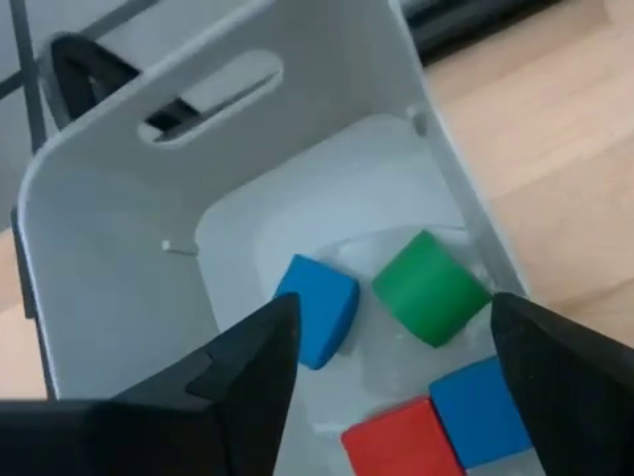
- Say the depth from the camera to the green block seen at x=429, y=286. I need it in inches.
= 6
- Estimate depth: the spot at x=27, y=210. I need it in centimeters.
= 15
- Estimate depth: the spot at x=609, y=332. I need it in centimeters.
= 15
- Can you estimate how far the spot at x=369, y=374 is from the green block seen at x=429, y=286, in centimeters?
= 5
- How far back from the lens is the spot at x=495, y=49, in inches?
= 7
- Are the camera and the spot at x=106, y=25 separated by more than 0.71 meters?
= yep
